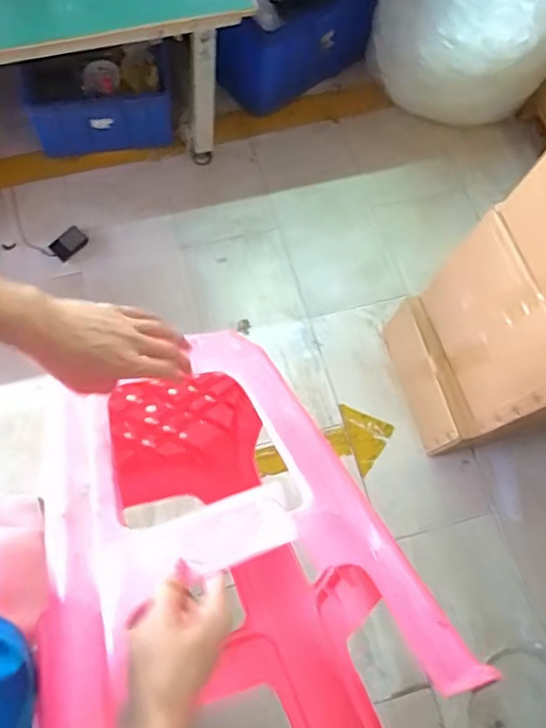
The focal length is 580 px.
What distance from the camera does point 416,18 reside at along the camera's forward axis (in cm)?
145.5

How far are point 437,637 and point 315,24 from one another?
1.651 meters

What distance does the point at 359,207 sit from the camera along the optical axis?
1.731 meters

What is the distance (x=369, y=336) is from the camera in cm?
161.2

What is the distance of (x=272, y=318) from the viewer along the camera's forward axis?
1.662 m

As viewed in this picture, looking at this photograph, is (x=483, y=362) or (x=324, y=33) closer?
(x=483, y=362)

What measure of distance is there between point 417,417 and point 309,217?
664 millimetres

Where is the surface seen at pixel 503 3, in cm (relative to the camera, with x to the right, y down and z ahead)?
(54.2, -84.9, 134.8)

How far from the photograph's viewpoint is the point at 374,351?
159.3 centimetres

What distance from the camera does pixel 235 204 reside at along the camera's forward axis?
1.720m

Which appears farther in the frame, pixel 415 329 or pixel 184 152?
pixel 184 152

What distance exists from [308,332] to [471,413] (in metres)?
0.490

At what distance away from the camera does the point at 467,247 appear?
3.884 ft

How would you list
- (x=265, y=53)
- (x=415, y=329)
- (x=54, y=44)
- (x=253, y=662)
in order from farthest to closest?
1. (x=265, y=53)
2. (x=415, y=329)
3. (x=54, y=44)
4. (x=253, y=662)

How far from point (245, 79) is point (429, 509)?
136.8 cm

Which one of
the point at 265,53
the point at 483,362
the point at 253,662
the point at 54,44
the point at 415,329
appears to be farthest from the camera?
the point at 265,53

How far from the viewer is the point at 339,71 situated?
78.50 inches

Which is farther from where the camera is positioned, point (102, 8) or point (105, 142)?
point (105, 142)

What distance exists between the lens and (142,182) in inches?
71.05

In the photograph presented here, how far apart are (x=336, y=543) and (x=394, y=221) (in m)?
1.282

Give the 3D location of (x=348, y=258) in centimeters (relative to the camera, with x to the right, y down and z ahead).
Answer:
(22.0, -31.1, 171.1)

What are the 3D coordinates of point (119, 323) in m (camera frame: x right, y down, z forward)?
(-0.146, -0.039, 0.542)

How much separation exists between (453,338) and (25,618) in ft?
3.411
